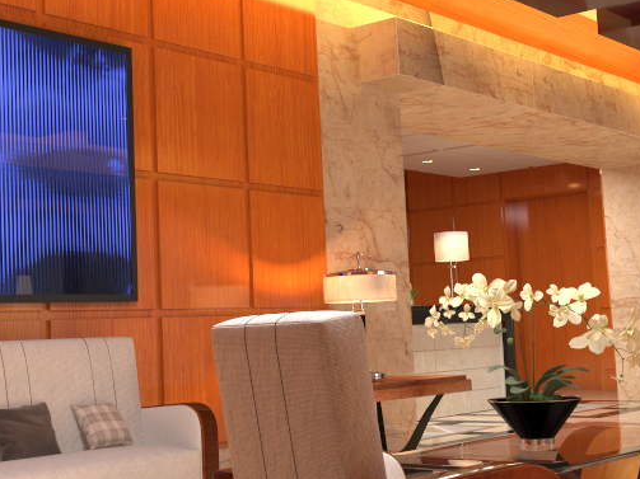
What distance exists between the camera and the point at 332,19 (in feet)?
26.6

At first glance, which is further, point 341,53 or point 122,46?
point 341,53

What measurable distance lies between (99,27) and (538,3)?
3.57 metres

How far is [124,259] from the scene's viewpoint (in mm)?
6225

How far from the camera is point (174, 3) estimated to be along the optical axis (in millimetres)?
6785

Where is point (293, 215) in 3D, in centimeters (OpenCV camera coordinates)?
(-18, -16, 750)

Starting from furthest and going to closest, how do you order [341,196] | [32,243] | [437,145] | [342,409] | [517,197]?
[517,197], [437,145], [341,196], [32,243], [342,409]

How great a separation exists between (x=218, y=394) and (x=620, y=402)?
7349mm

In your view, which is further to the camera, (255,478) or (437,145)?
(437,145)

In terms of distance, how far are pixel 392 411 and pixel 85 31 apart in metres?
3.65

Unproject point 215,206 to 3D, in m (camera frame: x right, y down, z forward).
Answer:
(-0.64, -0.20, 6.92)

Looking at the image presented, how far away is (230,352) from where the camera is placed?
281cm

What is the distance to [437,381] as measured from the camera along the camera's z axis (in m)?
7.12

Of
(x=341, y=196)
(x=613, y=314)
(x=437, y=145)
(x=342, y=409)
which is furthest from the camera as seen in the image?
(x=613, y=314)

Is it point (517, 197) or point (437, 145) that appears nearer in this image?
point (437, 145)

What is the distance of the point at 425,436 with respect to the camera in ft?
31.9

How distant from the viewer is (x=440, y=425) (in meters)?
10.8

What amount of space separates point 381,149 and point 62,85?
10.1ft

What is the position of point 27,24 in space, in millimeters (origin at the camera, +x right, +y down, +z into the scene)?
(-1552, -1141, 5896)

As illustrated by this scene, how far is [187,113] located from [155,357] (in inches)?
58.7

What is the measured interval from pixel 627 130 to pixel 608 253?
9.03 feet

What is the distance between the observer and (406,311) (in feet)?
27.9

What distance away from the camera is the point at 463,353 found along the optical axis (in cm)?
1211
